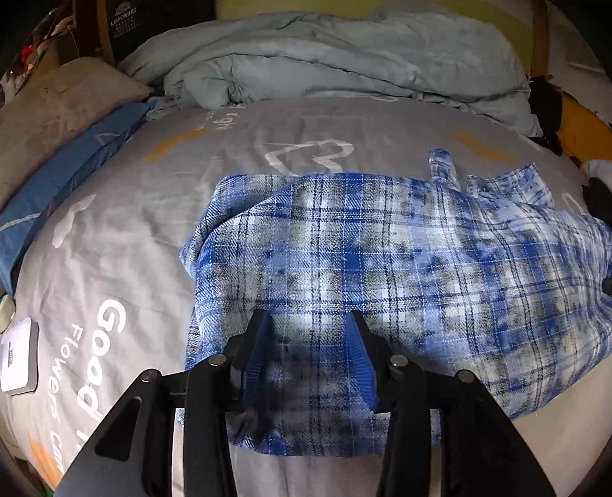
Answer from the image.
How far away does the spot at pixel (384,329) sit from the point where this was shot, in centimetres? The depth of the spot at pixel (384,329) is 10.2 centimetres.
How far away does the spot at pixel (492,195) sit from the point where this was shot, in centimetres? The depth of the spot at pixel (492,195) is 18.0 centimetres.
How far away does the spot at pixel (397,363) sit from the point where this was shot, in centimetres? The depth of the spot at pixel (397,363) is 6.9 centimetres.
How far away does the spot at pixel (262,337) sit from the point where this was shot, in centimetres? The depth of the spot at pixel (262,337) is 9.2 centimetres.
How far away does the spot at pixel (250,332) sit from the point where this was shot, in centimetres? The depth of the spot at pixel (250,332) is 8.8 centimetres.
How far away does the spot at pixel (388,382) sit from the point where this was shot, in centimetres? The depth of the spot at pixel (388,382) is 6.5 centimetres.
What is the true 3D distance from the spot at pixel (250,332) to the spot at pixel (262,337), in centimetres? Going straight from the spot at pixel (250,332) to the spot at pixel (262,337) covers 0.7 centimetres.
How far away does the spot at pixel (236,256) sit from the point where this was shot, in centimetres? The spot at pixel (236,256) lies at roughly 11.6 centimetres from the camera.
